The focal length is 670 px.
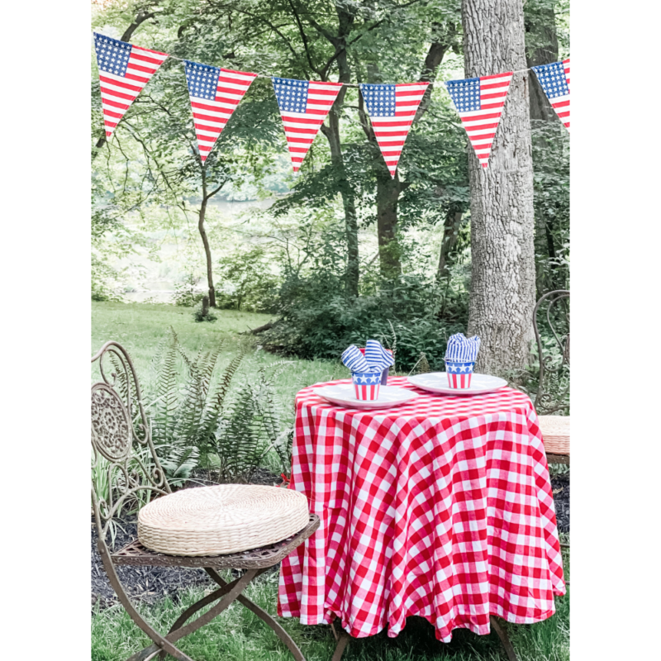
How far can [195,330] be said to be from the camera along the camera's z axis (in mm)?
5574

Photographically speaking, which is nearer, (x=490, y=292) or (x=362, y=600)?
(x=362, y=600)

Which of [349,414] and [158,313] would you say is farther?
[158,313]

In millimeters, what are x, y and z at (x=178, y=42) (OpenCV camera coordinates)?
(-1253, -2367, 5484)

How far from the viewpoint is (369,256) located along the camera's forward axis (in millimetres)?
5562

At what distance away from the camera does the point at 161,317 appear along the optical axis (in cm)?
555

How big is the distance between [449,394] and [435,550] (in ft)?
1.69

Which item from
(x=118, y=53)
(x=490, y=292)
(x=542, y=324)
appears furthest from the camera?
(x=542, y=324)

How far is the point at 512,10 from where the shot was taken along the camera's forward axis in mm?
3959

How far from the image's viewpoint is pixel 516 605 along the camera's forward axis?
6.46 ft

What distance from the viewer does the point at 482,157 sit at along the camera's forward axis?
2643 millimetres

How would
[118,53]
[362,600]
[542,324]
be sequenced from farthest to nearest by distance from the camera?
[542,324], [118,53], [362,600]

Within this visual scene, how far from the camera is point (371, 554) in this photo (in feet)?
6.35

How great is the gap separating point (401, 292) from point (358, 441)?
361 centimetres

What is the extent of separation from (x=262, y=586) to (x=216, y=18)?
4.65 m

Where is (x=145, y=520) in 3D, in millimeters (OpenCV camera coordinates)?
(-516, 532, 1865)

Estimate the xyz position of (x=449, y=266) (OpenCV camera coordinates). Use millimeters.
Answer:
(981, -526, 5484)

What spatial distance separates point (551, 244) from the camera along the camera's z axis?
5473mm

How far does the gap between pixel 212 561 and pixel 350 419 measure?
0.55 metres

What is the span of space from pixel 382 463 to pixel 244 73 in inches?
60.2

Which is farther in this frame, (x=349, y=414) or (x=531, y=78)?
(x=531, y=78)

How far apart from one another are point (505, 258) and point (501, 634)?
249cm

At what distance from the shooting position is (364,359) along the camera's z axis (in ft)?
6.84
